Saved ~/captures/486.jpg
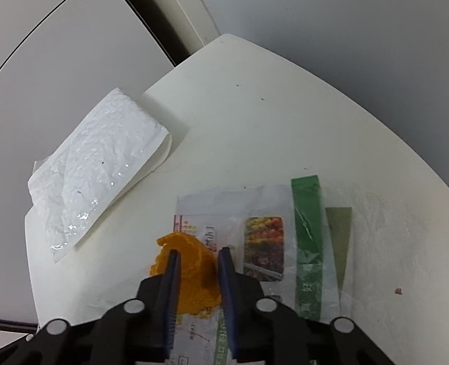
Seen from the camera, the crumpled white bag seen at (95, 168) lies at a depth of 0.21 m.
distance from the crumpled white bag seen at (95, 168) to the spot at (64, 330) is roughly 0.18 m
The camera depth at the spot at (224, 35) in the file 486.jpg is 0.26 m.
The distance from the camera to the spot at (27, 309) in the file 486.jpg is 0.56 m.
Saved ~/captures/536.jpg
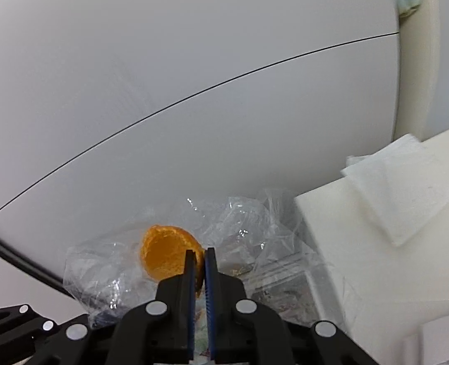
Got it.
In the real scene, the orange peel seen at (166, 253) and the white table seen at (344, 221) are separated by 0.24 m, point to point.
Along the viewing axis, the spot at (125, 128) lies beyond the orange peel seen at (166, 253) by 0.21 m.
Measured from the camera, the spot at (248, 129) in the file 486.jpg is 0.19 m away.
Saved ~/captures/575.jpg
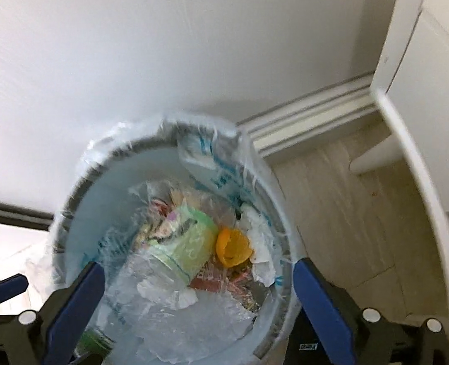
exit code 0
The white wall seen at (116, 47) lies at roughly 0.22 m from the camera.
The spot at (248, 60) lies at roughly 0.31 m from the camera.
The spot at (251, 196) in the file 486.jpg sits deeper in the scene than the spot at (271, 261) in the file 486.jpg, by 0.02 m.
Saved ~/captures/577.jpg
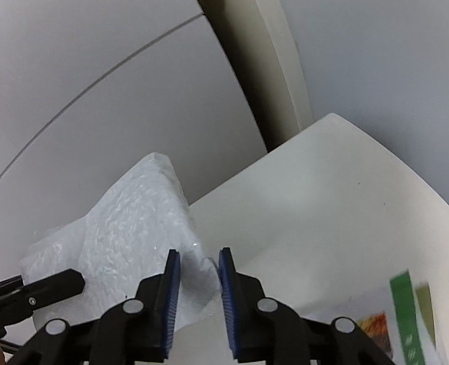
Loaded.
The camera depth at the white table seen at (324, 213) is 0.21 m.
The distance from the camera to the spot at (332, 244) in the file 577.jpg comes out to 0.19 m.
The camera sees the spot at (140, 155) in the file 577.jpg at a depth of 0.37 m.
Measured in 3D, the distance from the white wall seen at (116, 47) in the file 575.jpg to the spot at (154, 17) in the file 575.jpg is 0.05 m.
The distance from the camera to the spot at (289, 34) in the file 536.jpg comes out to 0.30 m.
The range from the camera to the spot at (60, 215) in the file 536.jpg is 0.42 m.
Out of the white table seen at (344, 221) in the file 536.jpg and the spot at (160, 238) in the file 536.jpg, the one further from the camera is the white table seen at (344, 221) in the file 536.jpg.
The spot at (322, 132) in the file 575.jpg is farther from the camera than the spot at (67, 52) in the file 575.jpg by 0.29 m.
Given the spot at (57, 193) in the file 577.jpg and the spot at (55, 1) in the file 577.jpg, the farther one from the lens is the spot at (57, 193) in the file 577.jpg.
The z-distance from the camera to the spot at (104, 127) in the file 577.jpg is 0.32 m.
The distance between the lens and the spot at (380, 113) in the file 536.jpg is 0.43 m.
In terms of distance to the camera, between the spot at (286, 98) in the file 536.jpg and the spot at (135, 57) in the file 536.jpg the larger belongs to the spot at (286, 98) in the file 536.jpg.
